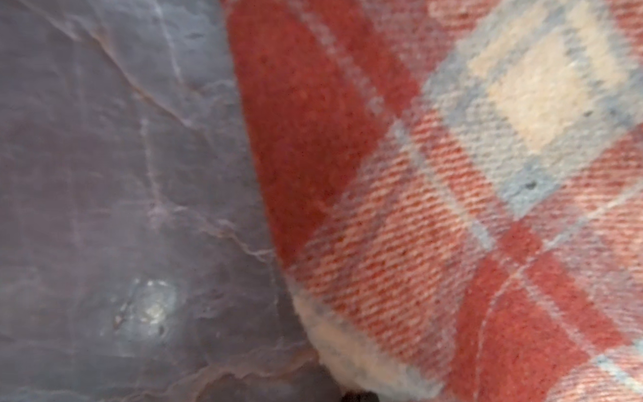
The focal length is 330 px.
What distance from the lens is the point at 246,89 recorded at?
78 mm

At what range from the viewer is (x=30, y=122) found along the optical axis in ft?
0.25

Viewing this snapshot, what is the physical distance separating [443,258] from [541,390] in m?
0.05

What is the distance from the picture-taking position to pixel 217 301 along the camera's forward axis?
0.282 feet

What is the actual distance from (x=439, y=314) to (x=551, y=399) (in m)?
0.05

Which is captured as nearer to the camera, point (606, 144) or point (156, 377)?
point (606, 144)

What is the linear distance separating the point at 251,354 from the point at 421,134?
6.8cm

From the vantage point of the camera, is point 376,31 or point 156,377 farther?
point 156,377

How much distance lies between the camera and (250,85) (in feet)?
0.25

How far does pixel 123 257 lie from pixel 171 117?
32mm

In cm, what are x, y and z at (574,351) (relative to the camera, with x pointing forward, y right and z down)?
(8.3, 7.1, 3.9)

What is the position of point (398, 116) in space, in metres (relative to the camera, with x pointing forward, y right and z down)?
(0.070, 0.017, -0.017)

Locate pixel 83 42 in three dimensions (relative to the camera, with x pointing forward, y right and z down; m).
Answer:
(0.075, -0.047, -0.030)

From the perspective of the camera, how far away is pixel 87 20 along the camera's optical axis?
0.07m

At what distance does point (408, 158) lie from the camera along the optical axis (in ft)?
0.24

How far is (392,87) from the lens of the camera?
2.69 inches

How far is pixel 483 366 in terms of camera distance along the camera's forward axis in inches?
3.33

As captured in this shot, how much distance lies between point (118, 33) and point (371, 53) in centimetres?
5.2

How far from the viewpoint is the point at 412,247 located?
0.08 m

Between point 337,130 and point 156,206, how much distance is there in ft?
0.15
